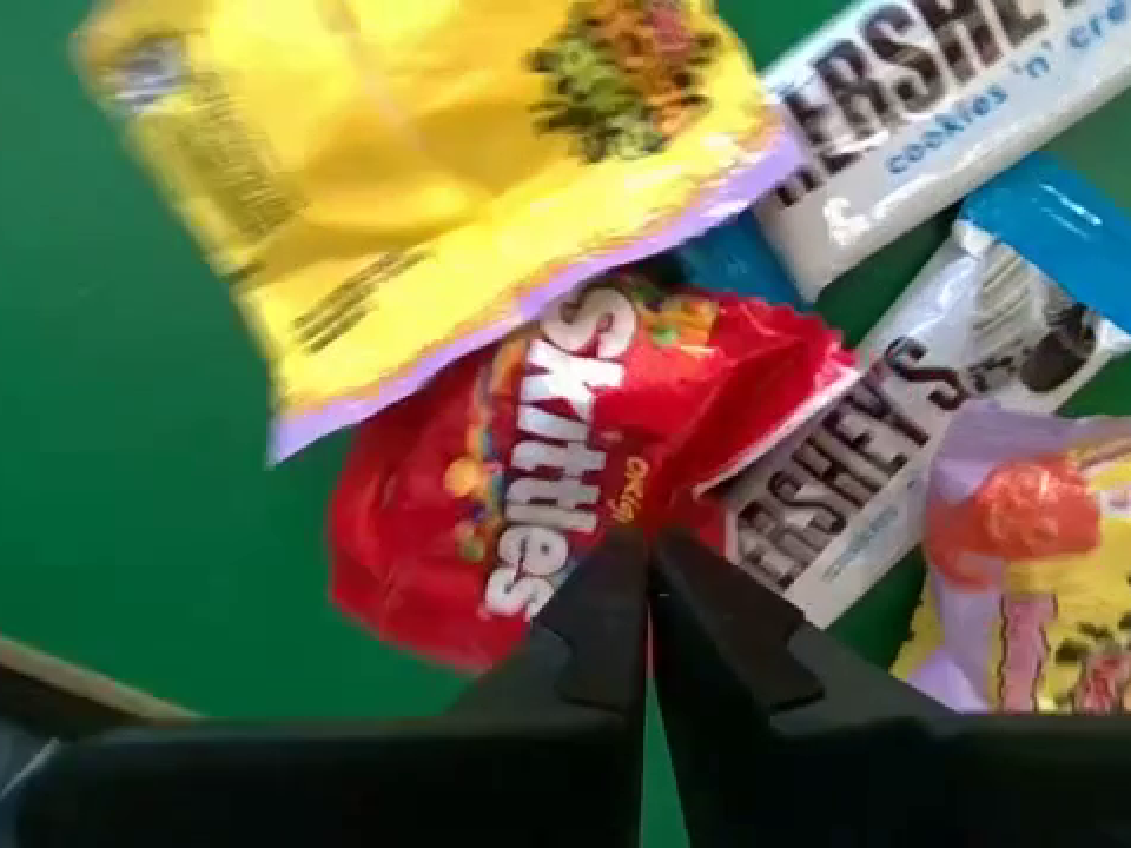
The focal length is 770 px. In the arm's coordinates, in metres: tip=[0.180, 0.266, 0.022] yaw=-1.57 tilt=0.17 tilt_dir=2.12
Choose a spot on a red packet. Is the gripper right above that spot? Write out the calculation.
Red packet: pixel (524, 498)
Going straight down, the gripper lands at: (661, 482)
Gap right in the image ≈ -0.019 m
Gap up in the image ≈ 0.008 m (measured in the arm's xy plane; from this camera angle, the point appears below the landing spot)
Image right, in the arm's axes = (cos(yaw), sin(yaw)) = (cos(-1.57), sin(-1.57)) = (0.001, -1.000)
Image up, in the arm's axes = (-sin(yaw), cos(yaw)) = (1.000, 0.001)
Move = gap right * image right + gap up * image up = -0.019 * (0.001, -1.000) + 0.008 * (1.000, 0.001) = (0.008, 0.019) m
Target = tip + move = (0.180, 0.266) + (0.008, 0.019) = (0.188, 0.285) m
Distance to move = sqrt(0.008^2 + 0.019^2) = 0.021 m
Lined up (within 0.02 m)? 0.021 >= 0.02, so no
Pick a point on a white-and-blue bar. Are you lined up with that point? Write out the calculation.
White-and-blue bar: pixel (993, 83)
Going straight down, the gripper lands at: (661, 482)
Gap right in the image ≈ 0.038 m
Gap up in the image ≈ 0.061 m
Image right, in the arm's axes = (cos(yaw), sin(yaw)) = (cos(-1.57), sin(-1.57)) = (0.001, -1.000)
Image up, in the arm's axes = (-sin(yaw), cos(yaw)) = (1.000, 0.001)
Move = gap right * image right + gap up * image up = 0.038 * (0.001, -1.000) + 0.061 * (1.000, 0.001) = (0.061, -0.038) m
Target = tip + move = (0.180, 0.266) + (0.061, -0.038) = (0.241, 0.228) m
Distance to move = sqrt(0.061^2 + (-0.038)^2) = 0.072 m
Lined up (within 0.02 m)? 0.072 >= 0.02, so no
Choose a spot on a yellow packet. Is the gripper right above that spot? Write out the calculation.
Yellow packet: pixel (430, 175)
Going straight down, the gripper lands at: (661, 482)
Gap right in the image ≈ -0.034 m
Gap up in the image ≈ 0.049 m
Image right, in the arm's axes = (cos(yaw), sin(yaw)) = (cos(-1.57), sin(-1.57)) = (0.001, -1.000)
Image up, in the arm's axes = (-sin(yaw), cos(yaw)) = (1.000, 0.001)
Move = gap right * image right + gap up * image up = -0.034 * (0.001, -1.000) + 0.049 * (1.000, 0.001) = (0.049, 0.034) m
Target = tip + move = (0.180, 0.266) + (0.049, 0.034) = (0.229, 0.300) m
Distance to move = sqrt(0.049^2 + 0.034^2) = 0.060 m
Lined up (within 0.02 m)? 0.060 >= 0.02, so no
